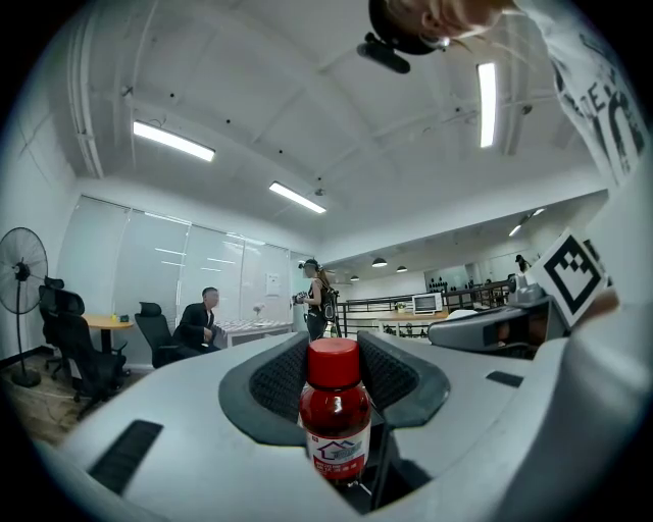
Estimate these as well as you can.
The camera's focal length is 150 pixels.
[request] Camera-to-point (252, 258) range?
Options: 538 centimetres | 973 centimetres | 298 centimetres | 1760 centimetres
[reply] 298 centimetres
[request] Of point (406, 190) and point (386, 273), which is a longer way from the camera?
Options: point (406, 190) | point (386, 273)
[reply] point (386, 273)
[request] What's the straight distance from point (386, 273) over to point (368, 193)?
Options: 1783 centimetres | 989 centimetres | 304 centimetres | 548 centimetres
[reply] 304 centimetres
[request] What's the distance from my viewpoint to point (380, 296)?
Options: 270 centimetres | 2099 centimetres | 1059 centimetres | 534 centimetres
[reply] 534 centimetres
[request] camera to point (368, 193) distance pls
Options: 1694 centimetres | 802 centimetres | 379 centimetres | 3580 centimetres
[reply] 379 centimetres
